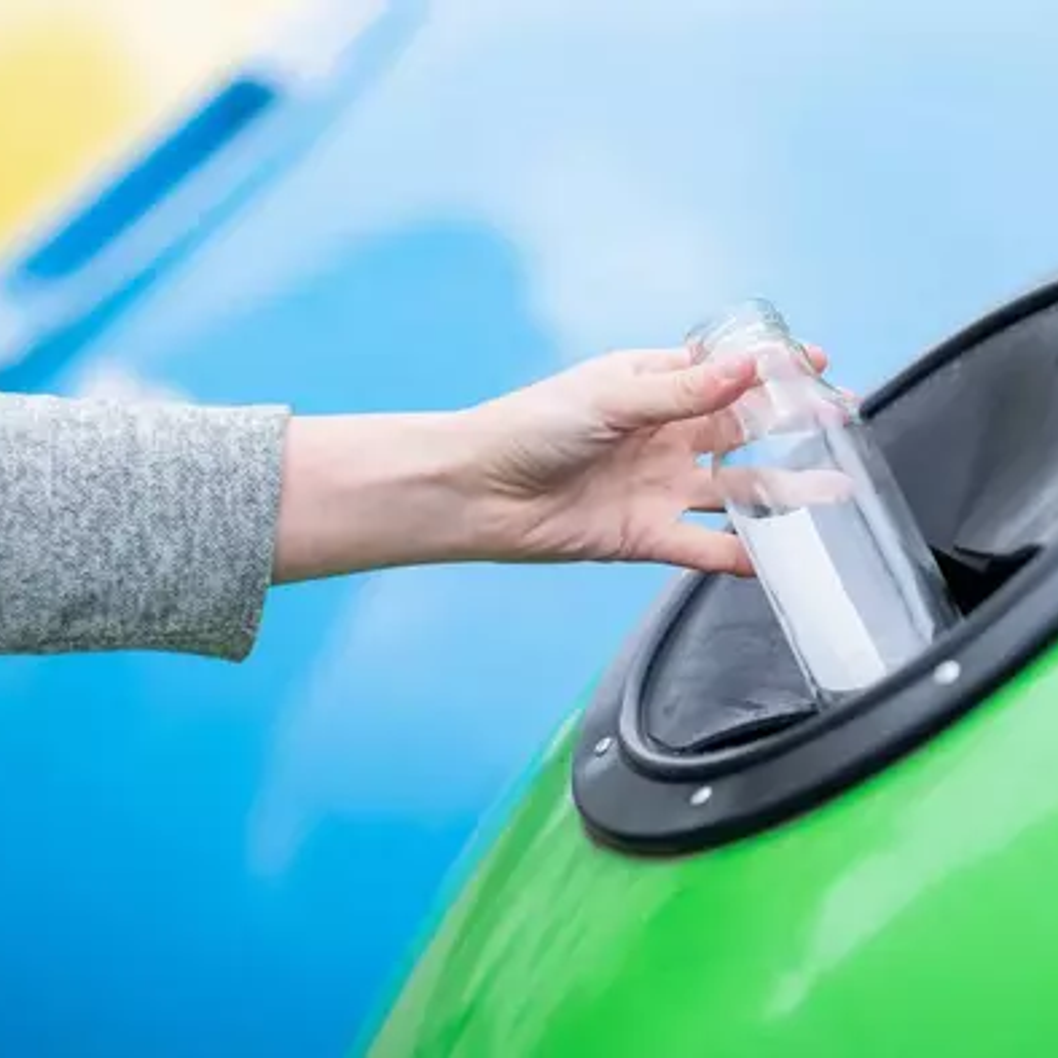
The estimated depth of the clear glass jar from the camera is 1.16 metres.
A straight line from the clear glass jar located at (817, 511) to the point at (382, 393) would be 0.45 metres long.
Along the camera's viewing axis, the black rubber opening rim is 1.06 metres out.
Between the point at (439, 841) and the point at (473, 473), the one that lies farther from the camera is the point at (439, 841).
